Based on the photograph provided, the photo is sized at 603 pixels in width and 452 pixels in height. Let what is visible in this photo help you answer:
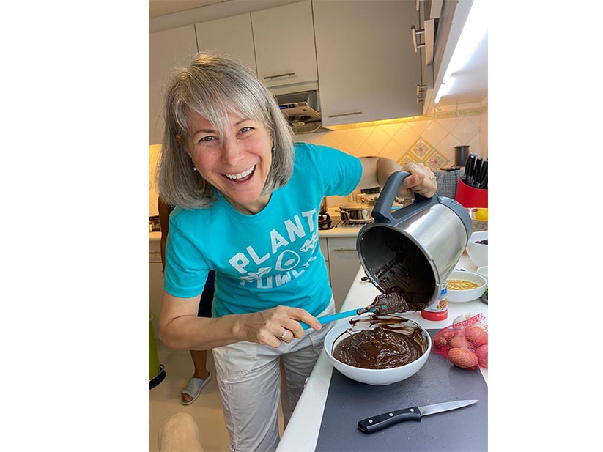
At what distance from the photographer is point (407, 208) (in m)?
0.71

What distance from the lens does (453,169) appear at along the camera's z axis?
2.18 m

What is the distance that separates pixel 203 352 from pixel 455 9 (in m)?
2.15

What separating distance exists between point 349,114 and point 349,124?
91mm

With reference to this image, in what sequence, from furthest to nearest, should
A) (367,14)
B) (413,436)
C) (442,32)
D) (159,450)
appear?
(367,14)
(442,32)
(159,450)
(413,436)

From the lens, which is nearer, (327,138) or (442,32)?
(442,32)

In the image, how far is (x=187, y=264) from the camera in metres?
0.96

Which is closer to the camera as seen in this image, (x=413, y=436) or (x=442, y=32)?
(x=413, y=436)

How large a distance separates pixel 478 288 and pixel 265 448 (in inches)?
30.5

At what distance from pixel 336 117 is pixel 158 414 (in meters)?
2.01

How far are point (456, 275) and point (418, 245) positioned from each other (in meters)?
0.67

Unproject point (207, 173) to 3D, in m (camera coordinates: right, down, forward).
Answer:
(-0.22, -0.12, 0.91)

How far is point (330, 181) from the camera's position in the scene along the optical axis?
1.18 metres

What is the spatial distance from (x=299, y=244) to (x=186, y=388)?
1.55 metres

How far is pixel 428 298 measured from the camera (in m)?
0.74

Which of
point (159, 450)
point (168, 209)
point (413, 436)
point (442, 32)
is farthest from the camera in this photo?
point (168, 209)

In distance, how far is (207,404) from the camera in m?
2.11

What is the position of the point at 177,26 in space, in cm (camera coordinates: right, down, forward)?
(-87, -141, 280)

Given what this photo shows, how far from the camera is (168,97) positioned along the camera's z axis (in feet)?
3.04

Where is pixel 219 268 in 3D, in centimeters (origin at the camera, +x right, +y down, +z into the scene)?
(-21, 11, 103)

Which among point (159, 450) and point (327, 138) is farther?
point (327, 138)

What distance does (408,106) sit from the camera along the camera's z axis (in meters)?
2.41

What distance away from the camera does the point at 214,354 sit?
3.66ft
